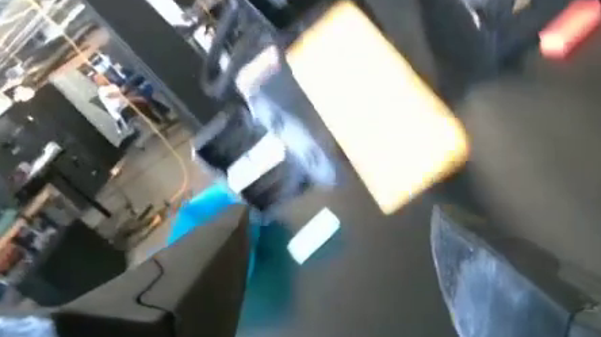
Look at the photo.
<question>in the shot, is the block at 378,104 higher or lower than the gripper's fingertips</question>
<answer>Higher.</answer>
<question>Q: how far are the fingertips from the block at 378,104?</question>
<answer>About 3.8 cm.</answer>
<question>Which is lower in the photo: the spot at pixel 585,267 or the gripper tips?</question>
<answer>The spot at pixel 585,267.</answer>
